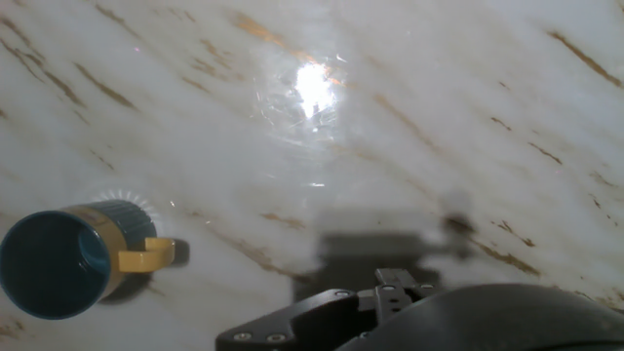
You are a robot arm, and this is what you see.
What distance is the spot at pixel (105, 52) from the camera at, in inches? 16.7 in from the camera.
How distant is the spot at pixel (37, 97) from the spot at pixel (570, 123), in inches? 20.2 in or so.
Which sits closer to the camera, the spot at pixel (46, 214) or the spot at pixel (37, 97), in this frame? The spot at pixel (46, 214) is nearer the lens.
